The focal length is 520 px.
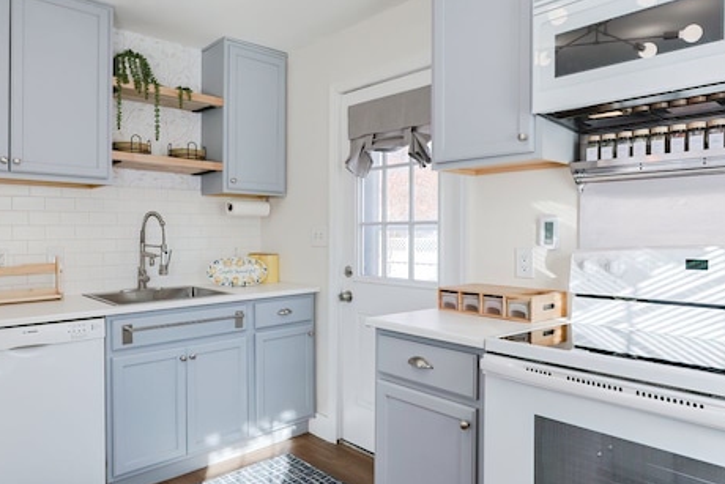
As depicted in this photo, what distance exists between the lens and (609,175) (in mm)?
1997

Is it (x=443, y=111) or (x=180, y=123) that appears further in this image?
(x=180, y=123)

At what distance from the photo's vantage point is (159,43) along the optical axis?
10.4 ft

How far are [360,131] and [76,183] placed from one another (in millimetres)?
1610

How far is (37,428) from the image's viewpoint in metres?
2.11

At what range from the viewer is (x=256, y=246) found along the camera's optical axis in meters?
3.74

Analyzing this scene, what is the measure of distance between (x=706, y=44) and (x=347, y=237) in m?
2.00

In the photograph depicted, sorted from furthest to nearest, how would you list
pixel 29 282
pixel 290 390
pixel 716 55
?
pixel 290 390 → pixel 29 282 → pixel 716 55

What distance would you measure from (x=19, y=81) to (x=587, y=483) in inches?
111

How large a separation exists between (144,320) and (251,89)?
1.67 meters

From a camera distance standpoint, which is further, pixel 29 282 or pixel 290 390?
pixel 290 390

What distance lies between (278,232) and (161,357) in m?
1.31

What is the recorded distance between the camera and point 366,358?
3.07 meters

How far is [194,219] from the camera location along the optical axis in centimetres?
338

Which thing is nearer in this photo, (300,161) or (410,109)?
(410,109)

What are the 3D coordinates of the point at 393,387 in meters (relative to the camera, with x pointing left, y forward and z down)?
(-0.11, 2.01, 0.56)

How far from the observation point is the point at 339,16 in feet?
9.73

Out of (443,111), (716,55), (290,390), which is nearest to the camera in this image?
(716,55)

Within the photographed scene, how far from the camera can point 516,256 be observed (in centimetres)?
234

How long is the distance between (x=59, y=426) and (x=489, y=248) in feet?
6.90

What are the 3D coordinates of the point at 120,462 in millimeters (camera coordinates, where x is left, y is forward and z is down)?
(1182, 2409, 1077)

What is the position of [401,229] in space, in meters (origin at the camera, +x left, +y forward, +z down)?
(-0.20, 2.91, -0.07)

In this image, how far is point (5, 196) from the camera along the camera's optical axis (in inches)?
101
